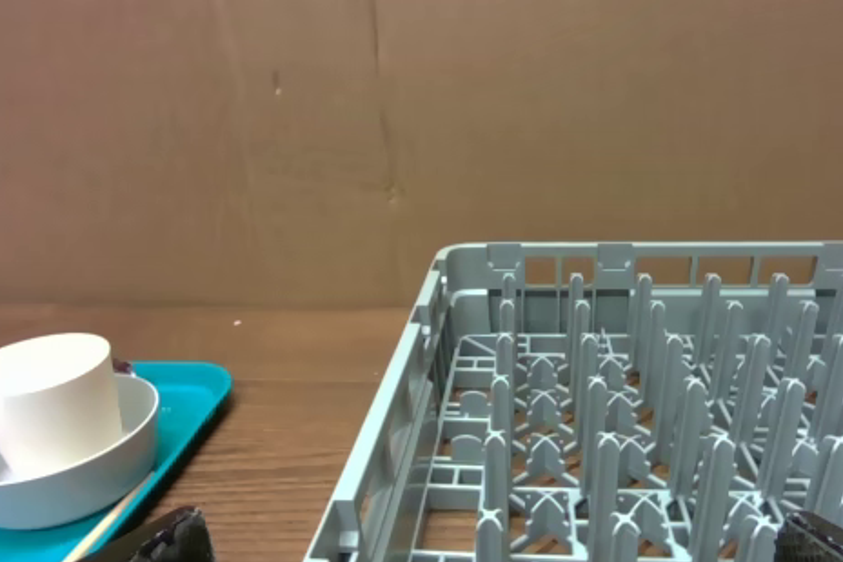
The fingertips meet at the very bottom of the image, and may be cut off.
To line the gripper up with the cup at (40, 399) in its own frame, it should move 25 cm to the left and 10 cm down.
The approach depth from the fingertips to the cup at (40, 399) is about 21 cm.
